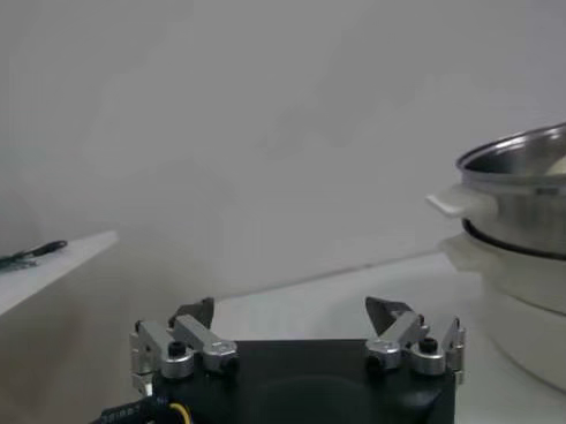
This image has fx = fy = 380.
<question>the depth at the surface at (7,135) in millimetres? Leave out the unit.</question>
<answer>732</answer>
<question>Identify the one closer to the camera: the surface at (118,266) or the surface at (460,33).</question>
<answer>surface at (460,33)</answer>
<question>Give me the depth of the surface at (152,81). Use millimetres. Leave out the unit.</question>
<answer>698</answer>
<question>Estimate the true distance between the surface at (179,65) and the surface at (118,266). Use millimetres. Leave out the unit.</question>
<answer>425</answer>
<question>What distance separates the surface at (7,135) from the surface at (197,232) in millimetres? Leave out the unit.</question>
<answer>425</answer>
